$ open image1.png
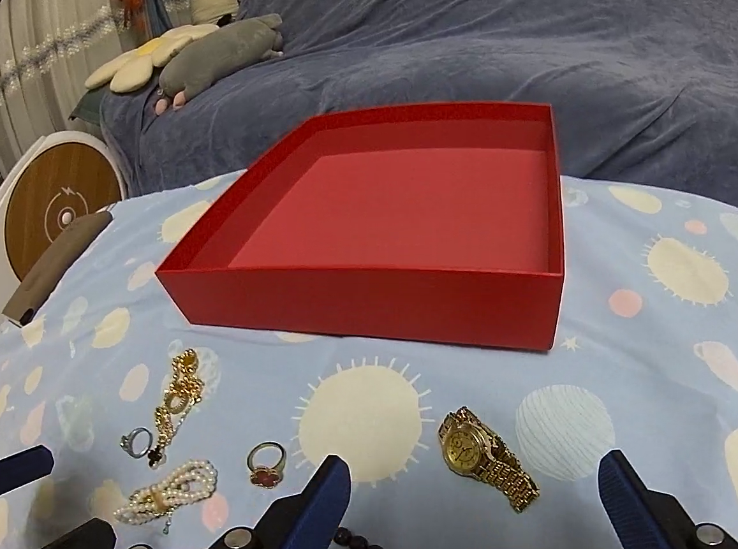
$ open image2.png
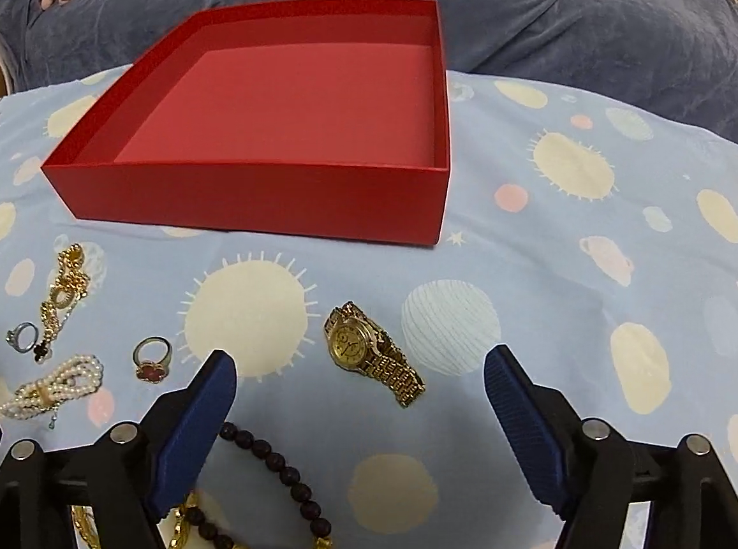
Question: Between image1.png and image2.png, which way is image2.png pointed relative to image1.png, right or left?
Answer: right

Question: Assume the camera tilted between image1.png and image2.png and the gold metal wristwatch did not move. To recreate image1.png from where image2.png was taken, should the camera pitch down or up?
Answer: up

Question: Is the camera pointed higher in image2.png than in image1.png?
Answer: no

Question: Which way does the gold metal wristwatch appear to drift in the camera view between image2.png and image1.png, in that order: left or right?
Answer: right

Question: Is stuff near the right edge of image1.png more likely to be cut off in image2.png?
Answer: no

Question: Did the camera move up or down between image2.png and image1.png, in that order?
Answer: up

